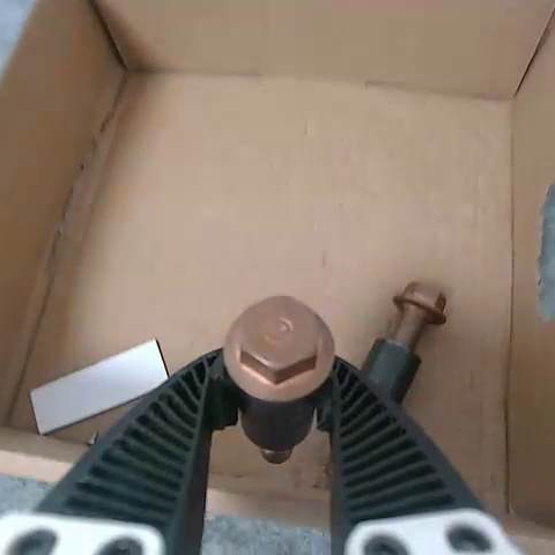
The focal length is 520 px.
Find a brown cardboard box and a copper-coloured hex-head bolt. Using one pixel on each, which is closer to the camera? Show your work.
Brown cardboard box: at (175, 162), depth: about 23.7 cm
Copper-coloured hex-head bolt: at (278, 352), depth: about 10.7 cm
Depths: 10.7 < 23.7
Closer: copper-coloured hex-head bolt
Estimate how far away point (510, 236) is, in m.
0.21
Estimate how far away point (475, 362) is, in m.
0.20
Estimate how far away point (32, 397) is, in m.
0.20
